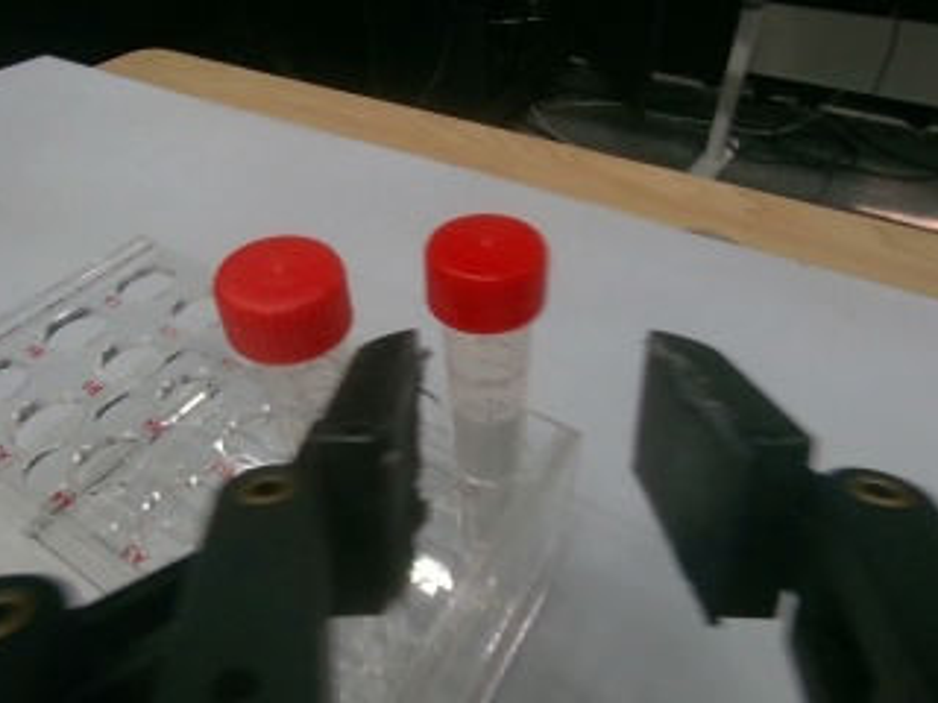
Question: Judging by the image, how wide do you think the red cap near (x=279, y=282) is?
Answer: 1.9 cm.

Question: The red cap near (x=279, y=282) — depth?
A. 18.7 cm
B. 5.2 cm
C. 9.8 cm
D. 35.5 cm
Answer: C.

